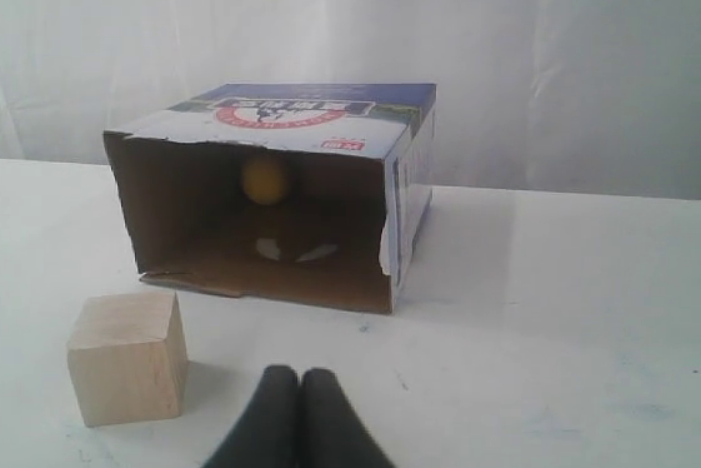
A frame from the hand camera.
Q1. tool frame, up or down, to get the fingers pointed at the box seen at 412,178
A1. down

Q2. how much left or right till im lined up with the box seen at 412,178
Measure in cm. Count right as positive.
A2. 9.7

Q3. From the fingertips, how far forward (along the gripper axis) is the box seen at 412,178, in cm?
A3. 38.5

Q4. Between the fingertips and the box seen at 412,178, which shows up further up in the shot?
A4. the box seen at 412,178

